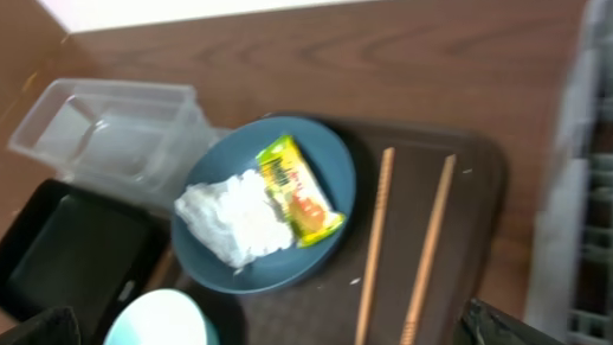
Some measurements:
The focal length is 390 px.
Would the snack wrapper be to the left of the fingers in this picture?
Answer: No.
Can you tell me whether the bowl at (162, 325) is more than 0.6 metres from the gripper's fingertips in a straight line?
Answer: No.
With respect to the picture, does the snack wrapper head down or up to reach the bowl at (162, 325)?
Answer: Down.
